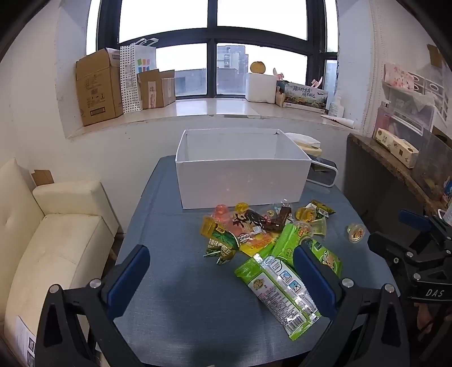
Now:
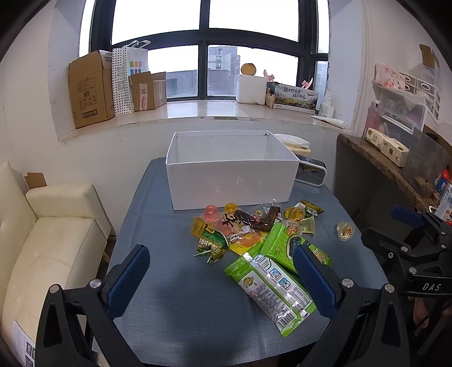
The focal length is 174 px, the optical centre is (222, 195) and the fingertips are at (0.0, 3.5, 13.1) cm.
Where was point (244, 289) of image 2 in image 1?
[254, 291]
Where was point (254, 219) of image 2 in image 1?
[265, 219]
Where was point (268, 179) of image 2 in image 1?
[280, 179]
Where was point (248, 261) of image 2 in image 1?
[258, 263]
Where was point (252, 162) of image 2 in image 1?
[264, 161]
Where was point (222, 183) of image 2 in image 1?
[232, 182]
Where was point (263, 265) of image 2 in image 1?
[274, 267]
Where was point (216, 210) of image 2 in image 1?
[226, 210]
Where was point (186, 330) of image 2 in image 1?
[194, 332]
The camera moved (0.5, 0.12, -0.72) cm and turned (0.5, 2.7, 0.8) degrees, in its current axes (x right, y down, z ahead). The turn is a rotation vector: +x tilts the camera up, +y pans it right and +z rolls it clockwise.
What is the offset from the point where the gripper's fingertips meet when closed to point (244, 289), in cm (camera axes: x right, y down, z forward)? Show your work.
Match in image 1: (254, 291)
Lens distortion: too large to triangulate
Depth by eye ~ 23.8 cm
Right of the camera ~ 3.3 cm
Down from the camera ~ 14.4 cm
From the fingertips = (right, down, depth) - fingertips = (3.3, 14.4, 23.8) - (0.0, 3.5, 13.1) = (3.3, 10.9, 10.7) cm
Is that point where the fingertips would close? no
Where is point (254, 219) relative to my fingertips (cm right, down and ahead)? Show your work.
Match in image 1: (265, 219)
Lens distortion: small
Corrected for the turn = (265, 219) rotated by (-0.5, -2.7, -0.8) degrees = (257, 220)
Shift in x = 257 - 254 = 3 px, too small to triangulate
Depth by eye ~ 33.0 cm
Right of the camera = (x - centre x) * depth / focal length = (254 - 222) * 33.0 / 174 = 6.1 cm
Down from the camera = (y - centre y) * depth / focal length = (219 - 195) * 33.0 / 174 = 4.6 cm
From the fingertips = (right, down, depth) - fingertips = (6.1, 4.6, 33.0) - (0.0, 3.5, 13.1) = (6.1, 1.1, 19.9) cm
Is that point where the fingertips would close? no
